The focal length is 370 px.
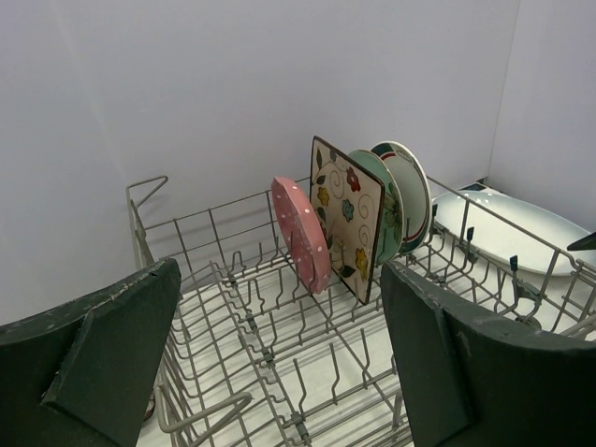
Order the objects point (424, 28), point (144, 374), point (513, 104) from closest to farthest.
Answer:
point (144, 374), point (424, 28), point (513, 104)

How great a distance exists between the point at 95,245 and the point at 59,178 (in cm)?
12.4

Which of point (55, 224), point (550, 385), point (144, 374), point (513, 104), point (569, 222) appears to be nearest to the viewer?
point (550, 385)

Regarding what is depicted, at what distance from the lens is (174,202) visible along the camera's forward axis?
618 millimetres

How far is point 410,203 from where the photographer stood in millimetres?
597

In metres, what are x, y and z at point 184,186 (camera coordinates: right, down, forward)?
(-0.190, -0.062, 0.613)

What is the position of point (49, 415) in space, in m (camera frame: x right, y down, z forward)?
(-0.050, 0.038, 0.071)

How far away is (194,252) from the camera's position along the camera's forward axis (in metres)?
0.676

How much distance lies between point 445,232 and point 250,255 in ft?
1.235

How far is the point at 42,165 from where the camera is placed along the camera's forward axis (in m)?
0.507

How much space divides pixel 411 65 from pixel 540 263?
43.3cm

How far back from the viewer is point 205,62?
0.540 metres

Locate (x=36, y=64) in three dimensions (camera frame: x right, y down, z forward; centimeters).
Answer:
(-33.0, -20.1, 45.5)

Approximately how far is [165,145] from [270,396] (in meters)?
0.399

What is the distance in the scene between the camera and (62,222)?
0.552 metres

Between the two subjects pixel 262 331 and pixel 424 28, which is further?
pixel 424 28

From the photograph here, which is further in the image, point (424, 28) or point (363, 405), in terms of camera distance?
point (424, 28)

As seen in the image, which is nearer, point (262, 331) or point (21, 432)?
point (21, 432)

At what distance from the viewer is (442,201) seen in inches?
33.17

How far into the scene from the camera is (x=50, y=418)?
2.84 inches

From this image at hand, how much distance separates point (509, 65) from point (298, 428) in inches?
32.91

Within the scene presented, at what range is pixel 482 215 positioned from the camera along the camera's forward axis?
802 millimetres

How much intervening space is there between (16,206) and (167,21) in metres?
0.338
